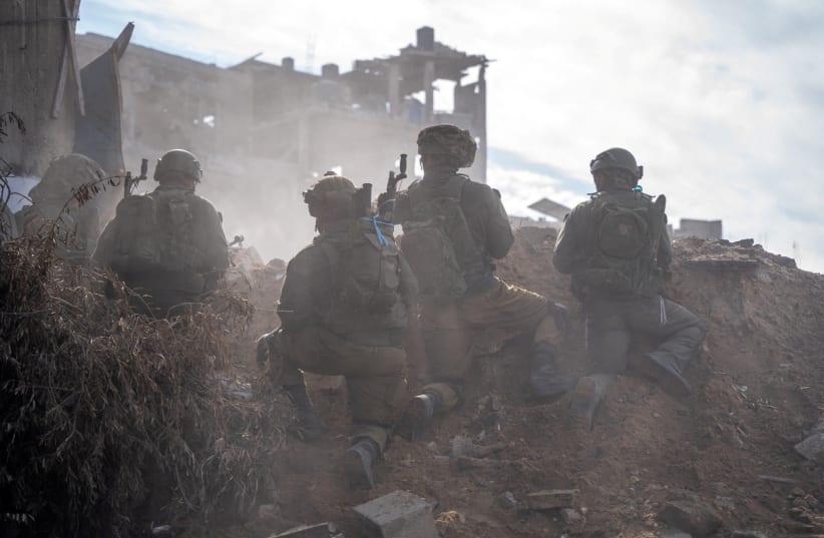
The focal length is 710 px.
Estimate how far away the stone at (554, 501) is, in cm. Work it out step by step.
Endpoints: (524, 501), (575, 498)
True size ≈ 30.5 cm
Apparent size = sqrt((575 - 524)^2 + (501 - 498)^2) = 51 px
Distance = focal length * true size / apparent size = 710 * 30.5 / 51 = 424.6 cm
